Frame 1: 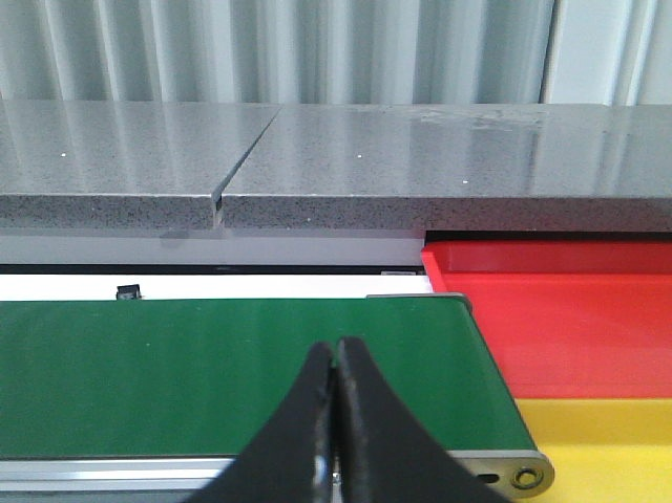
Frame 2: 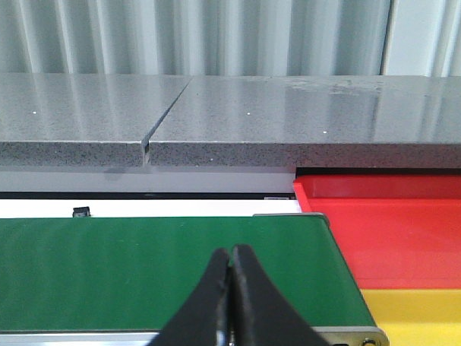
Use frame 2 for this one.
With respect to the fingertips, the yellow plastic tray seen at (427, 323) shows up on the right side of the frame.
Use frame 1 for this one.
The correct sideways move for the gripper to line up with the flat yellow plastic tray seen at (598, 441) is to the right.
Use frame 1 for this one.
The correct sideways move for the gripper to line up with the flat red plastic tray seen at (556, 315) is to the right.
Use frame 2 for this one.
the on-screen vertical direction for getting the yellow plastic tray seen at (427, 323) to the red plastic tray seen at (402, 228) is up
